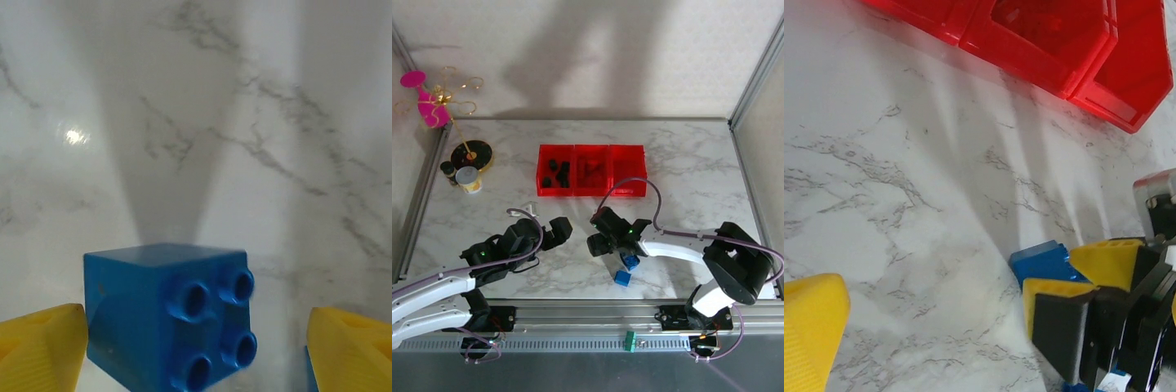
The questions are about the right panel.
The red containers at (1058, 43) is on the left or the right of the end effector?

For the red containers at (1058, 43), it's right.

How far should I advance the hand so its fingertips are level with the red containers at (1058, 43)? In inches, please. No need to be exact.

11 in along the approach axis.

